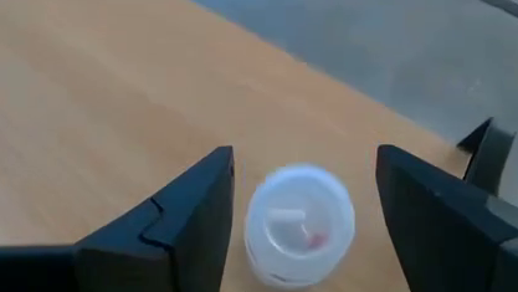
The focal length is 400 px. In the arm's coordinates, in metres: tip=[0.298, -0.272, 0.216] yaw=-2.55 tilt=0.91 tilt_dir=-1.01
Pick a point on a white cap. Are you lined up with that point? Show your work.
White cap: at (299, 215)
Going straight down, the gripper lands at: (295, 215)
Error right in the image: about 0.002 m
Error up in the image: about 0.000 m
Image right, in the arm's axes = (cos(yaw), sin(yaw)) = (cos(-2.55), sin(-2.55)) = (-0.830, -0.558)
Image up, in the arm's axes = (-sin(yaw), cos(yaw)) = (0.558, -0.830)
Move = error right * image right + error up * image up = 0.002 * (-0.830, -0.558) + 0.000 * (0.558, -0.830) = (-0.002, -0.001) m
New position = tip + move = (0.298, -0.272) + (-0.002, -0.001) = (0.296, -0.273) m
Length of the move = sqrt((-0.002)^2 + (-0.001)^2) = 0.002 m
Lined up (within 0.02 m)? 0.002 < 0.02, so yes
